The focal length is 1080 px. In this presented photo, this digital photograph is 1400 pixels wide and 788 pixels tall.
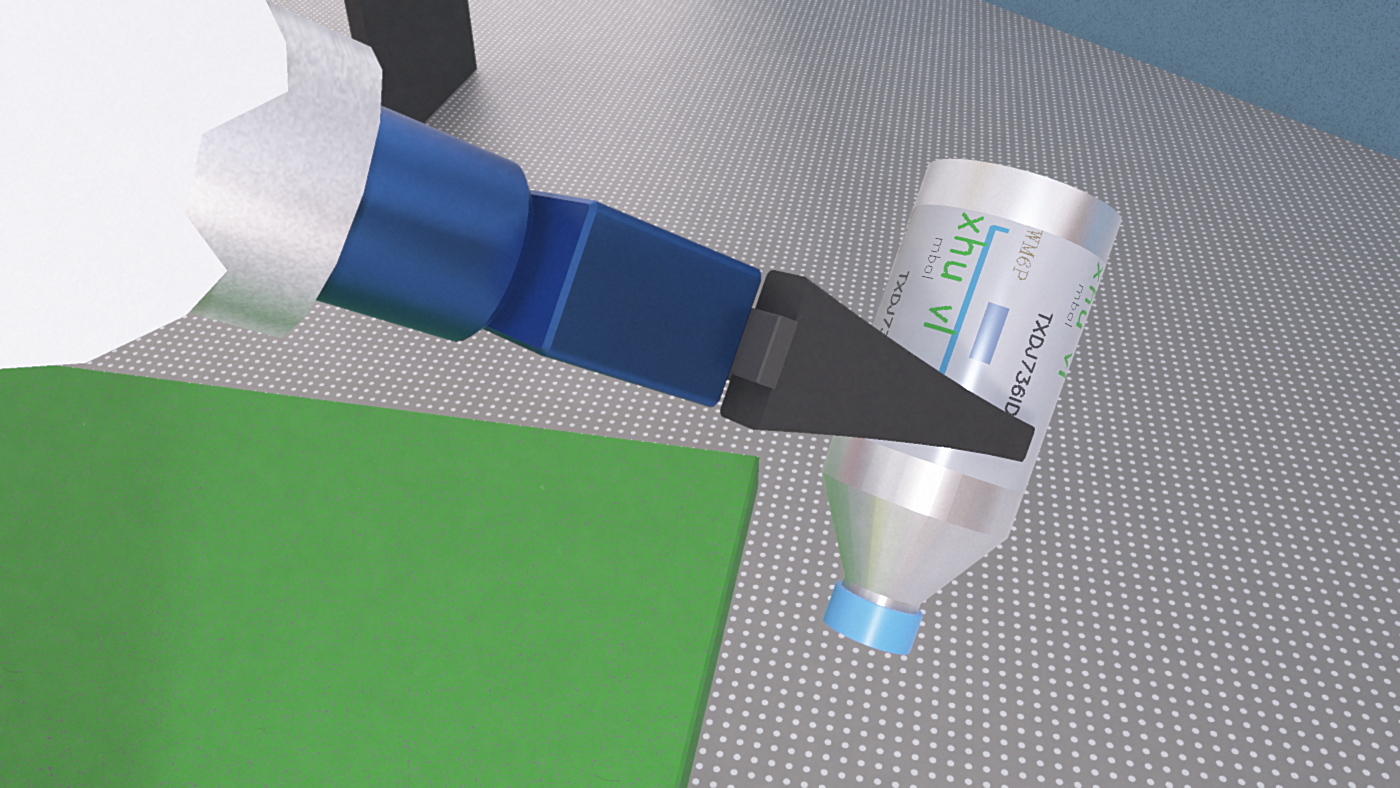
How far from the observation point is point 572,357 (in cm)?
22.7

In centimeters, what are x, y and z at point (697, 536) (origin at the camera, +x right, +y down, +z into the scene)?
(-0.1, 8.1, 61.1)

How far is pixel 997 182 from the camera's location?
1.055 ft

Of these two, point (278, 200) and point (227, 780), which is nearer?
point (278, 200)

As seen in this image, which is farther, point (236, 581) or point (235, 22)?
point (236, 581)

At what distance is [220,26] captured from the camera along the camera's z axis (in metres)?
0.18

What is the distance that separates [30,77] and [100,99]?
0.01 metres

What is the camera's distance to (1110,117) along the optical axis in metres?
2.99

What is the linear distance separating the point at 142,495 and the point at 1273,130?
3048mm

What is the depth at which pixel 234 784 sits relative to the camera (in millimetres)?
488

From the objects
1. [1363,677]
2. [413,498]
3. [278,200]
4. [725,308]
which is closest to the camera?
[278,200]

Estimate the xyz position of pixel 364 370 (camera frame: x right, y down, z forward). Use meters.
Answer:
(-0.641, -0.045, 2.066)

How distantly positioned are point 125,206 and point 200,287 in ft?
0.07

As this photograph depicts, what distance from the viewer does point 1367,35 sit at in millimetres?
2734

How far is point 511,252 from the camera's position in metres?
0.23

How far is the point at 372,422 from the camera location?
69.3 cm

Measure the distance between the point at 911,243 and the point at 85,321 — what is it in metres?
0.23
